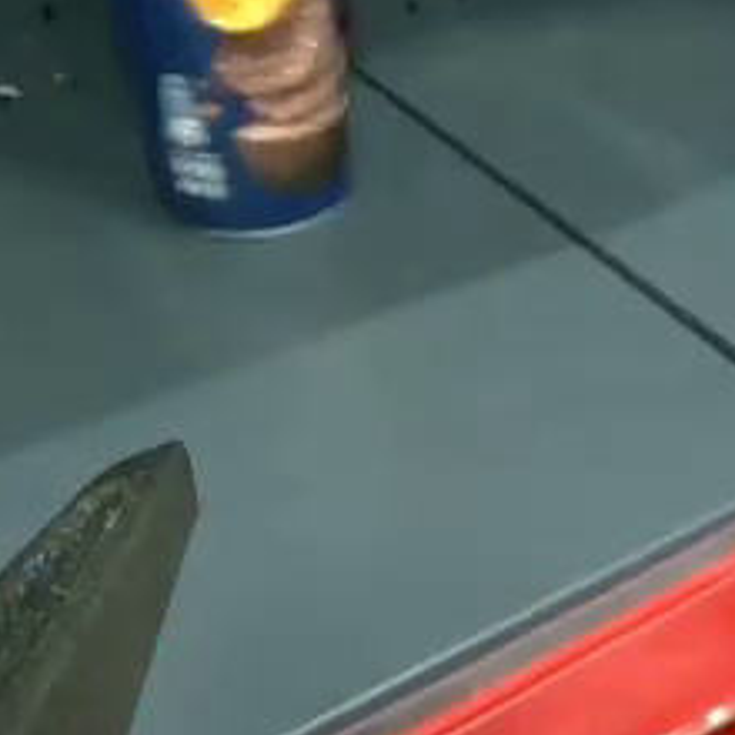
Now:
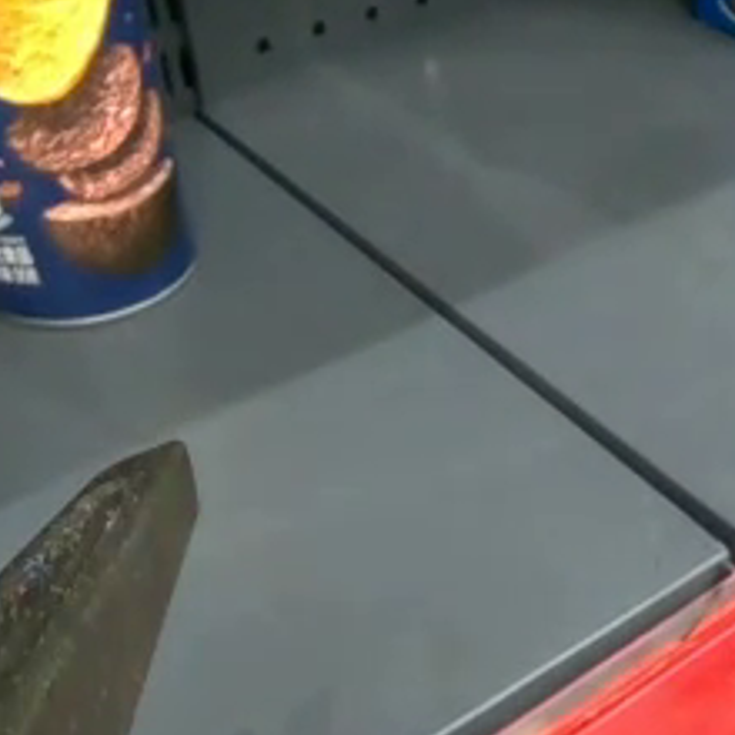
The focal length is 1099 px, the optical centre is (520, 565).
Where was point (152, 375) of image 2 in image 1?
[321, 282]
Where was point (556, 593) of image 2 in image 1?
[685, 475]
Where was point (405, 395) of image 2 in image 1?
[548, 308]
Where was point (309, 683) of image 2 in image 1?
[469, 536]
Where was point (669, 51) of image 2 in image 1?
out of view
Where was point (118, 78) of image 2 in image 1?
[312, 13]
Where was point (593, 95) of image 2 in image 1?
[714, 58]
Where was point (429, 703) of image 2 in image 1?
[575, 557]
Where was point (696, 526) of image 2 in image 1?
out of view
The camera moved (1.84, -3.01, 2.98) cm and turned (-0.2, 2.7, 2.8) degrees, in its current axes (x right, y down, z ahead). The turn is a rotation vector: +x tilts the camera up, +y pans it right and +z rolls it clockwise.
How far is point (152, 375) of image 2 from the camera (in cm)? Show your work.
Match in image 1: (321, 282)
Lens distortion: small
Without the rotation = (321, 282) rotated by (0.2, -2.7, -2.8) degrees = (253, 286)
Disparity in x = 253 - 152 = 101 px
Pixels from centre = 253 - 520 = -267 px
Depth = (focal length * move right - pixels from centre * move ahead) / disparity = (1099 * 1.84 - (-267) * 2.98) / 101 = (2022.16 - (-795.66)) / 101 = 2817.82 / 101 = 27.9 cm
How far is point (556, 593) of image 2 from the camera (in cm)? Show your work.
Match in image 1: (685, 475)
Lens distortion: small
Without the rotation = (685, 475) rotated by (0.2, -2.7, -2.8) degrees = (628, 465)
Disparity in y = 465 - 593 = -128 px
Pixels from centre = 465 - 565 = -100 px
Depth = (focal length * move down - pixels from centre * move ahead) / disparity = (1099 * (-3.01) - (-100) * 2.98) / (-128) = (-3307.99 - (-298)) / (-128) = -3009.99 / (-128) = 23.5 cm
